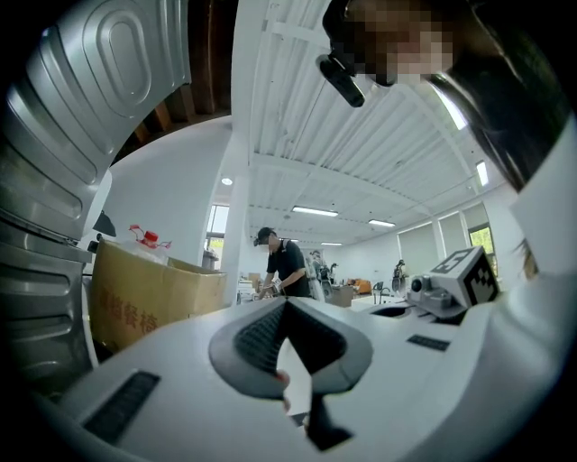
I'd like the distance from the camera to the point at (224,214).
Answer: 6.47 m.
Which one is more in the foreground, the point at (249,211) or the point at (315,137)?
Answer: The point at (315,137).
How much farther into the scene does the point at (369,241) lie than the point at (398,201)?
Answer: 2.61 m.
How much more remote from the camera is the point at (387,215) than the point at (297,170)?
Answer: 1.76 m.
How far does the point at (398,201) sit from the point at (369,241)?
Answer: 2.96 m.
